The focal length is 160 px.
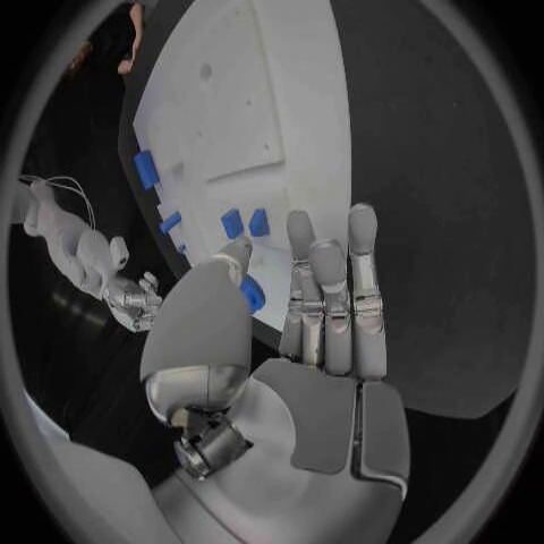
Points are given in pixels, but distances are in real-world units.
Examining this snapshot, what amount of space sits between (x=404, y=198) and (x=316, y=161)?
6.7 cm

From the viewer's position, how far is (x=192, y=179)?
0.180 m

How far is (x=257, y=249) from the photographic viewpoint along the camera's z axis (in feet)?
0.619

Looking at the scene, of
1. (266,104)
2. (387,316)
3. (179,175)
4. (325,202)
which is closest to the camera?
(266,104)

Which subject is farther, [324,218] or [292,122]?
[324,218]

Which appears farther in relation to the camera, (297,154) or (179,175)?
(179,175)

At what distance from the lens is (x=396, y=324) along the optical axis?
138 millimetres

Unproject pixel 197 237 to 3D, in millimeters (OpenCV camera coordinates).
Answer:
(-132, -50, 247)

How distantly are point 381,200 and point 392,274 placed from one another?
0.187 ft

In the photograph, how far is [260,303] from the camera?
0.798 ft

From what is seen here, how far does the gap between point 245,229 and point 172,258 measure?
499mm

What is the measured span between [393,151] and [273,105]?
0.278ft

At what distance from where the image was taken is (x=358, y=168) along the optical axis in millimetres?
89

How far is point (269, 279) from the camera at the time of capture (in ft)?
0.706

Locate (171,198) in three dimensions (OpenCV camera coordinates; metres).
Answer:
(-0.196, -0.114, 0.246)

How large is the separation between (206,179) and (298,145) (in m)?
0.110

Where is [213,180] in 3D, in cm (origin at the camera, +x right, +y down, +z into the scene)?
(-7.0, -8.6, 16.1)

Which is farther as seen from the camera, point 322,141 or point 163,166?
point 163,166

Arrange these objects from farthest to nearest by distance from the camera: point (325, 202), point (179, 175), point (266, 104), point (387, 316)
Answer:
point (179, 175) → point (387, 316) → point (325, 202) → point (266, 104)

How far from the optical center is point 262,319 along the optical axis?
30.7 cm

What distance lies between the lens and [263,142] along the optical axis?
10.1 centimetres

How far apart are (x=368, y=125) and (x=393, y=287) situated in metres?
0.112

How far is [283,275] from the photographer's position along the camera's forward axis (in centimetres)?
19.4
